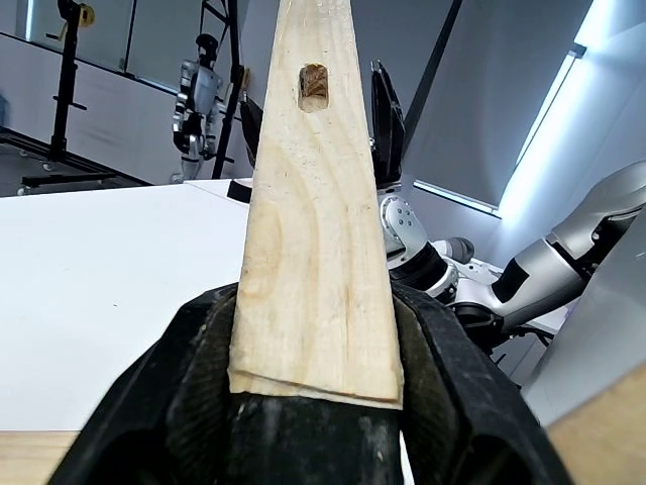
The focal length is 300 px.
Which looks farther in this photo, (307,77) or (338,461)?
(307,77)

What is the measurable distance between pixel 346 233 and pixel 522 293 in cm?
34.0

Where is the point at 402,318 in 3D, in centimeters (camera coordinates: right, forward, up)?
(1.9, 7.4, -1.3)

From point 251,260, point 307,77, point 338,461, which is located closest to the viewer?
point 338,461

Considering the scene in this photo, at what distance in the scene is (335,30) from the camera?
126 mm

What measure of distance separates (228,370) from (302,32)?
0.427ft

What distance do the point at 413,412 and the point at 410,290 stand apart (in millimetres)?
29

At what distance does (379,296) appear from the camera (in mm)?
75

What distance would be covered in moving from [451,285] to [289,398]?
0.32m

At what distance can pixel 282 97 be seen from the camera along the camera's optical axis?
10.9 cm

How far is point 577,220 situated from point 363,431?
369mm

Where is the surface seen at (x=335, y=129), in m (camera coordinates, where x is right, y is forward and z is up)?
(0.004, 0.103, 0.045)

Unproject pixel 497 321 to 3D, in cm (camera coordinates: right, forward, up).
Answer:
(19.7, 34.8, -6.5)

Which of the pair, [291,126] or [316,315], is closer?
[316,315]

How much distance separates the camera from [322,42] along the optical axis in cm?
12.2

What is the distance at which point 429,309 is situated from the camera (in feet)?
0.23

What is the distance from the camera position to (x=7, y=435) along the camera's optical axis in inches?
6.77

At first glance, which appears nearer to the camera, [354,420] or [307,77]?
[354,420]

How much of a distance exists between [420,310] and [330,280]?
0.02 meters

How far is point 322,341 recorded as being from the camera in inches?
2.70

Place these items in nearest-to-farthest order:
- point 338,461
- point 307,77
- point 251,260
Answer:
point 338,461
point 251,260
point 307,77

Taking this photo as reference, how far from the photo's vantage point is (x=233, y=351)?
0.222 feet

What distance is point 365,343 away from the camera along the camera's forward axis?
6.9cm
